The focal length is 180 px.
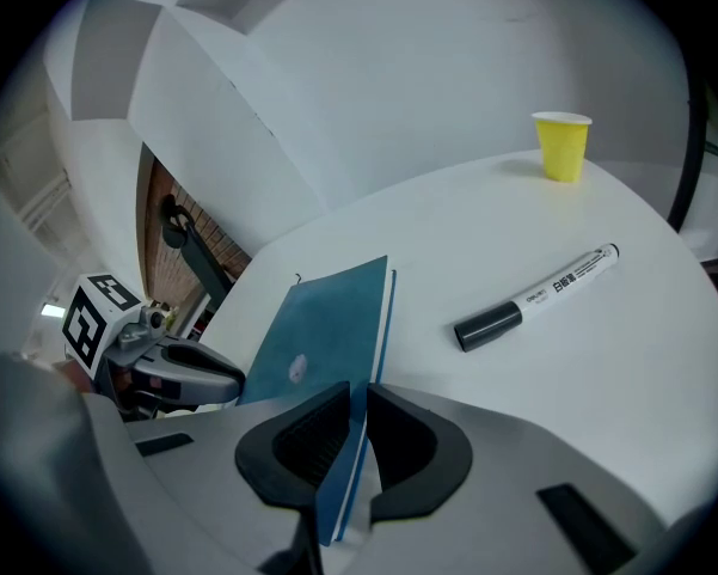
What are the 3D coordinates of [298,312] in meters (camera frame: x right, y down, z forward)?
(-0.062, 0.025, 0.177)

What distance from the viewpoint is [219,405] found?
0.555 ft

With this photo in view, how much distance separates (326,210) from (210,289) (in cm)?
70.3

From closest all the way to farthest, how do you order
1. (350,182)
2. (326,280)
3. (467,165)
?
(326,280), (467,165), (350,182)

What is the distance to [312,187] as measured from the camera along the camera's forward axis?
37.5 cm

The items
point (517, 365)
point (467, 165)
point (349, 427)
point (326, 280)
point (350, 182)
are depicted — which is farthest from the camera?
point (350, 182)

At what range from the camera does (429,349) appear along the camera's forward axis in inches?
4.43

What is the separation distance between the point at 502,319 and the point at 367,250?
0.168m

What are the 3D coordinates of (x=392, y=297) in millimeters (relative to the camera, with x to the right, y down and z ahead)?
(29, 8, 157)

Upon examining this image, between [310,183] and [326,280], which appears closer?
[326,280]

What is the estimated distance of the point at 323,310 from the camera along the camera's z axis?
0.160 metres

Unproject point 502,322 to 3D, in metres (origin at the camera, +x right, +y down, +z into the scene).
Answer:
(0.083, 0.020, 0.088)

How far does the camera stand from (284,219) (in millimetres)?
457

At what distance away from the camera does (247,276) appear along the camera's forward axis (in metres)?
0.431

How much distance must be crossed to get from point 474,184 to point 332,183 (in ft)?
0.925

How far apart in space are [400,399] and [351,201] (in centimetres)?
39.8

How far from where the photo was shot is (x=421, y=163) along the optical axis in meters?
0.306

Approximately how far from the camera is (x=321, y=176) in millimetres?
357

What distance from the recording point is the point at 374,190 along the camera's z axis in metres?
0.361

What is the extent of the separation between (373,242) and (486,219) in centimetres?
13.5

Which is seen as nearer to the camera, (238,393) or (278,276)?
(238,393)

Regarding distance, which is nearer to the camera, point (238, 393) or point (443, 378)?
point (443, 378)

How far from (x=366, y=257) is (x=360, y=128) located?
0.860 feet
